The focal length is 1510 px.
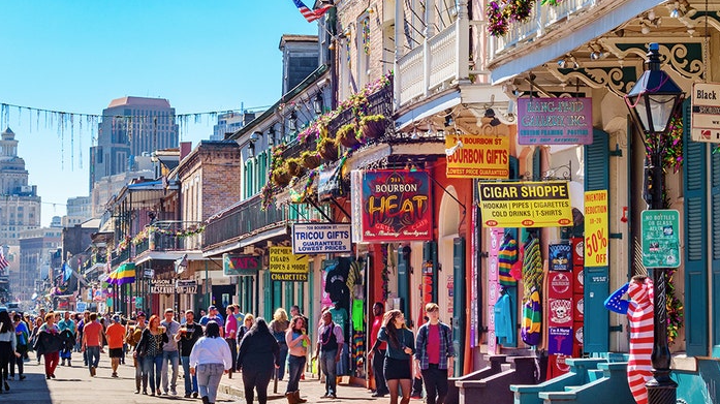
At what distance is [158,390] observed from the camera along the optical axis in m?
28.4

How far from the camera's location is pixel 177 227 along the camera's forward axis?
63857mm

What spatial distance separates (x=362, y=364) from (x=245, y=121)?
1281 inches

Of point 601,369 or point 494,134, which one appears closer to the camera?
point 601,369

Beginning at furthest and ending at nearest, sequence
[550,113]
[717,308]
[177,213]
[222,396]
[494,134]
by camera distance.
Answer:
[177,213]
[222,396]
[494,134]
[550,113]
[717,308]

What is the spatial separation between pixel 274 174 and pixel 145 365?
277 inches

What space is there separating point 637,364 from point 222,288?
4384 cm

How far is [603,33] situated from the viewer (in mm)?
13892

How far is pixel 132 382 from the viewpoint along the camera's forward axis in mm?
33831

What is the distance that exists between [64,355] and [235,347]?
1010 cm

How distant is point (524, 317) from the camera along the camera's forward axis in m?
19.6

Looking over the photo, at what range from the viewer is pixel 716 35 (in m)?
14.5

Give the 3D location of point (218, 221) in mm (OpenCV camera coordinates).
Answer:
(-4429, 613, 47332)

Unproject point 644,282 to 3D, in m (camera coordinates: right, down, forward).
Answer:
(2.73, 0.77, 14.48)

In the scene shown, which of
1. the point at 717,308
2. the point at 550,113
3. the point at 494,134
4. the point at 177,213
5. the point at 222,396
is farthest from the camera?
the point at 177,213

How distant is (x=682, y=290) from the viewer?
15785mm

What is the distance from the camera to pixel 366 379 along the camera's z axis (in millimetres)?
29249

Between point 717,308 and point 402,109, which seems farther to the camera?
point 402,109

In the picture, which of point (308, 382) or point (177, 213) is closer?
point (308, 382)

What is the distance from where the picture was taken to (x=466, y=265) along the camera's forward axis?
75.5 feet

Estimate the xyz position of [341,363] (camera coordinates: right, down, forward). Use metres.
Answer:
(-0.38, 3.28, 30.80)

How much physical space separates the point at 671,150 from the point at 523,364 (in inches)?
170

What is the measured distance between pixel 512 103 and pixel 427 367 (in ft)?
11.1
